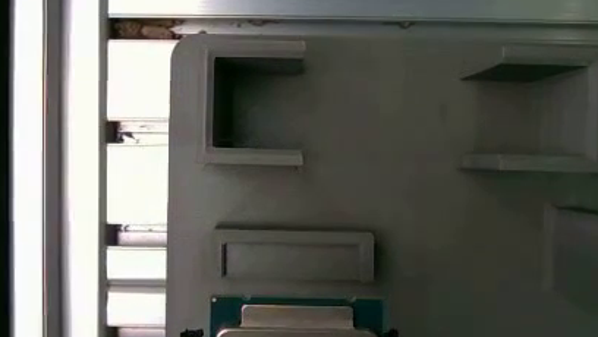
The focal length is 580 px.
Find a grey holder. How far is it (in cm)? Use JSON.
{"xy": [541, 93], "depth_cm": 20.7}
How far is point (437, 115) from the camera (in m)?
0.22
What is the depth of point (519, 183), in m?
0.22
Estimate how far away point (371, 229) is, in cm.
21.8
